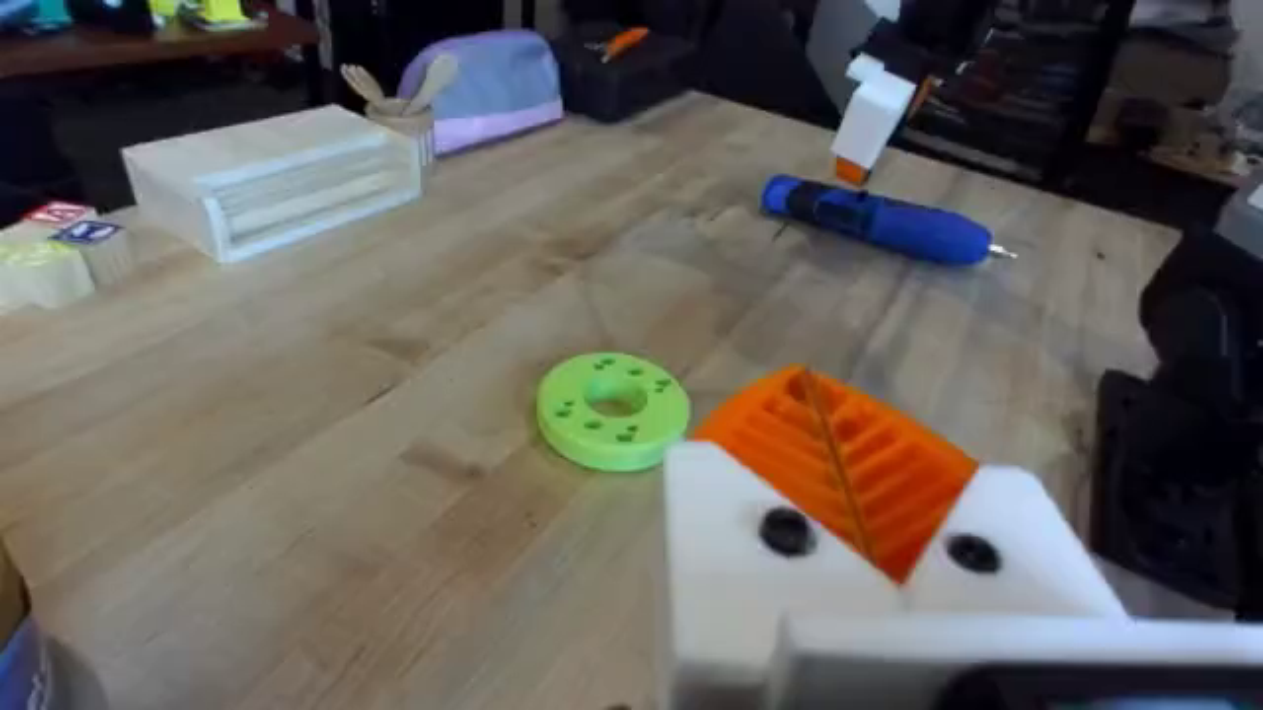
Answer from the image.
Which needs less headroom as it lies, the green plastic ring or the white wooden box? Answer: the green plastic ring
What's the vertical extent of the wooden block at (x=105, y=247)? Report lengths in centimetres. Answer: 3.0 centimetres
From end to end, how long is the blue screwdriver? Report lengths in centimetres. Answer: 24.9 centimetres
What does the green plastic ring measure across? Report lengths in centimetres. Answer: 8.7 centimetres
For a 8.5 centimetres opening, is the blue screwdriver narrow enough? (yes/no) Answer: yes
